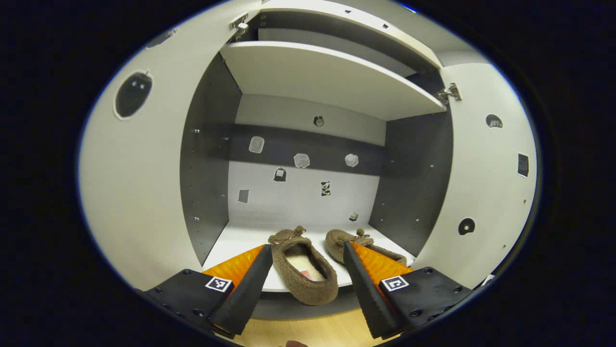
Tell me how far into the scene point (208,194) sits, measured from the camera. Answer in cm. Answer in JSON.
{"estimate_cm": 26.4}
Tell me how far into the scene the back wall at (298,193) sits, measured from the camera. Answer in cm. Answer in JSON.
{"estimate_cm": 47.2}
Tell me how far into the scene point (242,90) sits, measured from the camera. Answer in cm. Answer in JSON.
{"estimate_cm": 34.2}
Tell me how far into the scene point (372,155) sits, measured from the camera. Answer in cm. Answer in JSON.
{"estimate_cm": 48.3}
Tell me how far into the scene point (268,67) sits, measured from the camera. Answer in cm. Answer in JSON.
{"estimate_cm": 23.6}
